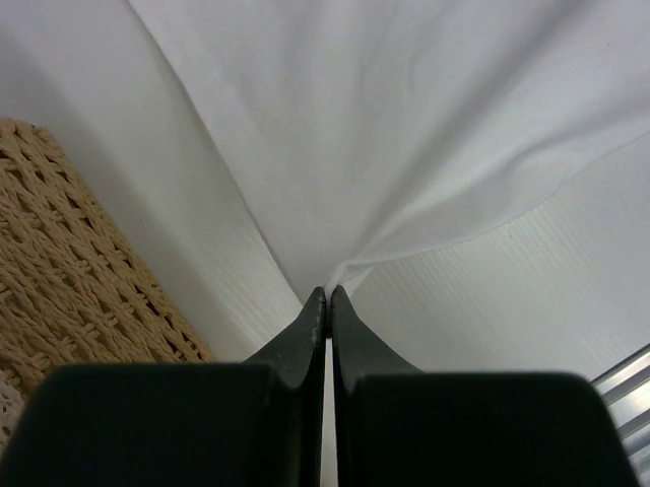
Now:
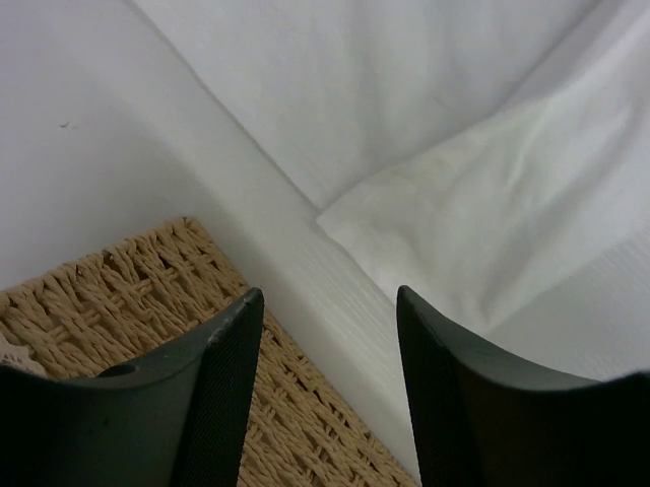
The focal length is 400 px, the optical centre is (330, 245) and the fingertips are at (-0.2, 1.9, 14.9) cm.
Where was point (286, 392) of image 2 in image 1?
[134, 308]
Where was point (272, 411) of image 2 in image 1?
[115, 319]
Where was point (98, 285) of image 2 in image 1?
out of view
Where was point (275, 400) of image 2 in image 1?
[120, 310]
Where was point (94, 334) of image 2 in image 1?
out of view
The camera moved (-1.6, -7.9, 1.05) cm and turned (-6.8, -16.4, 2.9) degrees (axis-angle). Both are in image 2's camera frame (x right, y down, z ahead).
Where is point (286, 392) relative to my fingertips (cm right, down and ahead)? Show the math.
Match in image 1: (134, 308)
Lens distortion: small
With the camera's turn undone = (134, 308) rotated by (6.8, 16.4, -2.9) degrees = (265, 262)
Shift in y = 262 − 392 = -130 px
Pixels from centre = 262 − 245 = 17 px
Depth = (focal length × move down − pixels from centre × move ahead) ÷ shift = (400 × (-7.9) − 17 × 1.05) ÷ (-130) = (-3160 − 17.85) ÷ (-130) = -3177.85 ÷ (-130) = 24.4 cm
Right of the camera = (x − centre x) × depth ÷ focal length = (286 − 330) × 24.4 ÷ 400 = -2.7 cm
Down from the camera = (y − centre y) × depth ÷ focal length = (392 − 245) × 24.4 ÷ 400 = 9.0 cm
Offset = (right, down, depth) − fingertips = (-2.7, 9.0, 24.4) − (-0.2, 1.9, 14.9) = (-2.5, 7.1, 9.5) cm
Would the fingertips close on that exact spot? no
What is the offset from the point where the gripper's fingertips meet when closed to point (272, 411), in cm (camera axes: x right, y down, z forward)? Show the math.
Match in image 1: (115, 319)
Lens distortion: small
With the camera's turn undone = (115, 319) rotated by (6.8, 16.4, -2.9) degrees = (250, 272)
Shift in y = 272 − 411 = -139 px
Pixels from centre = 272 − 245 = 27 px
Depth = (focal length × move down − pixels from centre × move ahead) ÷ shift = (400 × (-7.9) − 27 × 1.05) ÷ (-139) = (-3160 − 28.35) ÷ (-139) = -3188.35 ÷ (-139) = 22.9 cm
Right of the camera = (x − centre x) × depth ÷ focal length = (272 − 330) × 22.9 ÷ 400 = -3.3 cm
Down from the camera = (y − centre y) × depth ÷ focal length = (411 − 245) × 22.9 ÷ 400 = 9.5 cm
Offset = (right, down, depth) − fingertips = (-3.3, 9.5, 22.9) − (-0.2, 1.9, 14.9) = (-3.1, 7.6, 8.0) cm
Would the fingertips close on that exact spot? no
